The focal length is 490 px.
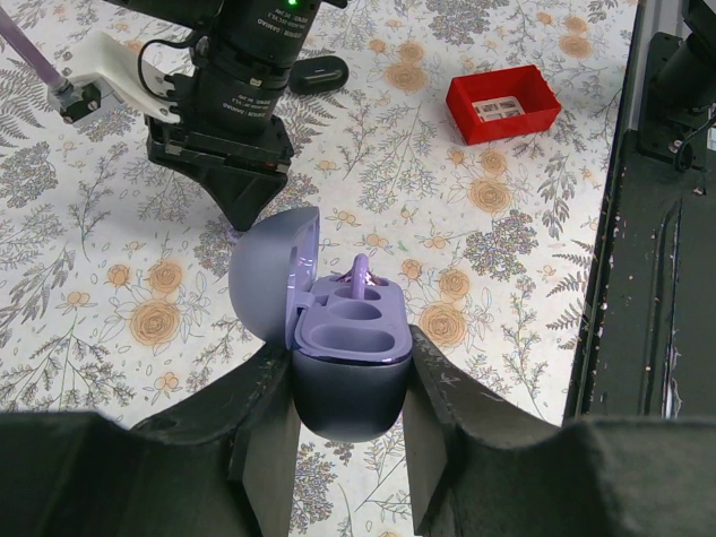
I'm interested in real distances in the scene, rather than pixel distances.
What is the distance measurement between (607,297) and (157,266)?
0.398 meters

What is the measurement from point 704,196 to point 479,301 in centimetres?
27.6

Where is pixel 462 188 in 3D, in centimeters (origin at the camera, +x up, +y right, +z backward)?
(7.9, 10.2, -47.8)

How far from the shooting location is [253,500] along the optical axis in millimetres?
75

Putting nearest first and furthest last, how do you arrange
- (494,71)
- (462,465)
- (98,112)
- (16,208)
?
(462,465) < (98,112) < (16,208) < (494,71)

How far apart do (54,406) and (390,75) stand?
0.450m

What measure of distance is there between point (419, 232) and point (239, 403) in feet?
1.249

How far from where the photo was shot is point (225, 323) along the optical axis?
0.399m

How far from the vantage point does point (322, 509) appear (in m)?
0.343

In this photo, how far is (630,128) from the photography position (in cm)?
52.8

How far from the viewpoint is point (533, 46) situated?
57.8 cm

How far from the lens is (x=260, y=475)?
0.081 meters

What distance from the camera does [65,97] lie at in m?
0.281

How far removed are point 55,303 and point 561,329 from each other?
0.425 m

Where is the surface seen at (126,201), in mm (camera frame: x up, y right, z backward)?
(61, -212, -443)

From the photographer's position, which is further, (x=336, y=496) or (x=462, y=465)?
(x=336, y=496)

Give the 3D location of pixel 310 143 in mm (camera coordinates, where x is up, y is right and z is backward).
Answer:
(126, -47, -489)

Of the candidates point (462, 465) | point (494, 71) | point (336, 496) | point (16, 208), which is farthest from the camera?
point (494, 71)

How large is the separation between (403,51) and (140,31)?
296 mm

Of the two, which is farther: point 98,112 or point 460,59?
point 460,59

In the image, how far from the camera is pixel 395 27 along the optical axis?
1.889 feet

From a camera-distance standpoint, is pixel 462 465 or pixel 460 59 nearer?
pixel 462 465

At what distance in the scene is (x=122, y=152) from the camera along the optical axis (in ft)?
1.535
